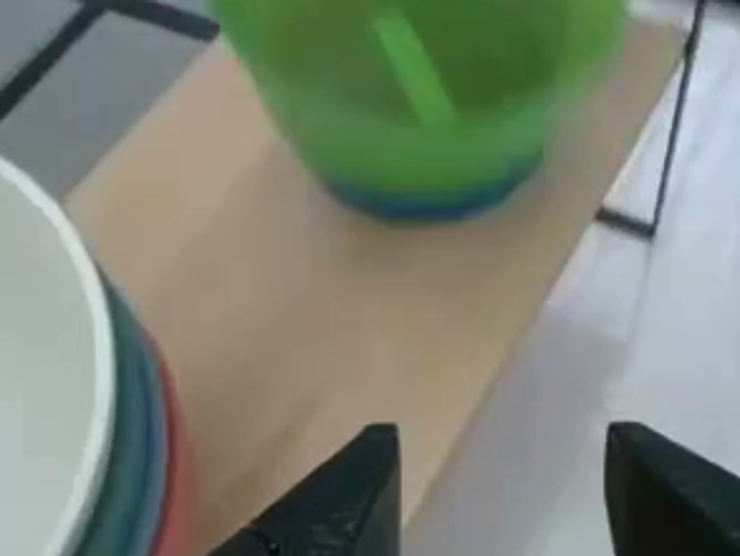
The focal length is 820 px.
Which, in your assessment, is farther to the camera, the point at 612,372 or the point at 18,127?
the point at 18,127

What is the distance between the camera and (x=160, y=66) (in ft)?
6.09

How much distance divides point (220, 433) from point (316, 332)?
0.167 feet

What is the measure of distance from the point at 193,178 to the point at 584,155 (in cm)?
16.3

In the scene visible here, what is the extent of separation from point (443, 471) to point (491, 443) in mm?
166

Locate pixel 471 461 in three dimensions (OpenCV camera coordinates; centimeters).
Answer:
(5.4, 9.8, 43.1)

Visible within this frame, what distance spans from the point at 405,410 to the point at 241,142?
14.4cm

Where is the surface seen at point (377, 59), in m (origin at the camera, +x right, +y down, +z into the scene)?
(0.003, -0.076, 0.289)

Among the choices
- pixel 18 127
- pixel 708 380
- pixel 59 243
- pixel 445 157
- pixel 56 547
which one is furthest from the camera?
pixel 18 127

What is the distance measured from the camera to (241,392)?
29.9cm

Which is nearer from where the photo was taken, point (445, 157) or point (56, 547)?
point (56, 547)

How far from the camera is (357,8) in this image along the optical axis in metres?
0.29

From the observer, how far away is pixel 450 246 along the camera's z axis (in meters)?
0.32

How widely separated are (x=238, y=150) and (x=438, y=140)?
13.0 centimetres

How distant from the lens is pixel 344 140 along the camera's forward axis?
26.2cm

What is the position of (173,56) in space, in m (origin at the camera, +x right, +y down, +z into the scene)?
(-0.433, -0.488, 1.872)

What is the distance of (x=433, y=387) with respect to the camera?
290 mm

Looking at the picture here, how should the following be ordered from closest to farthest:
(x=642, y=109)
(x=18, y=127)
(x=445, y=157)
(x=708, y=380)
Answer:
(x=445, y=157) < (x=642, y=109) < (x=708, y=380) < (x=18, y=127)

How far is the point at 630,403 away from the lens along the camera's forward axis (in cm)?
43.4

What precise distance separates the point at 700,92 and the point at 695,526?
21.17 inches

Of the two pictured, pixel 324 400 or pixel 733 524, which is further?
pixel 324 400

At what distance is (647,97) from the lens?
342 mm

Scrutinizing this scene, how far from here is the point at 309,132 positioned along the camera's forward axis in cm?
26.9
